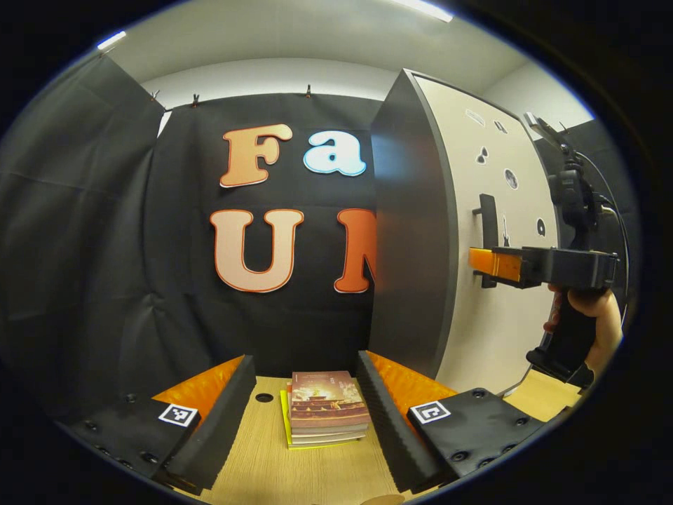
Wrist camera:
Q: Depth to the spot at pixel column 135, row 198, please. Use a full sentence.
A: Looking through the camera, the spot at pixel column 135, row 198 is about 588 millimeters away.
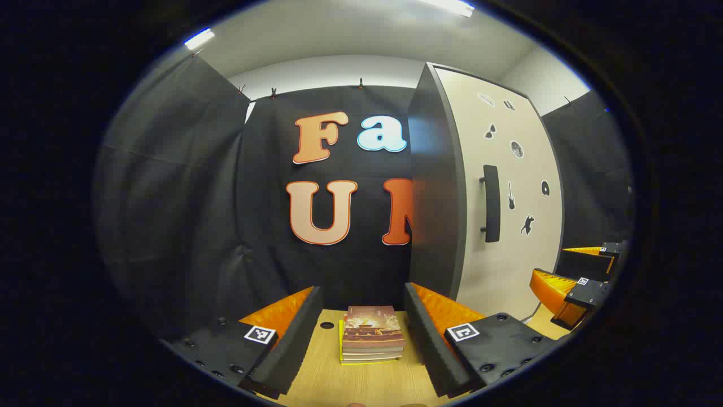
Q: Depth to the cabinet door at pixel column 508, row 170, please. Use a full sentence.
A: Looking through the camera, the cabinet door at pixel column 508, row 170 is about 286 millimeters away.
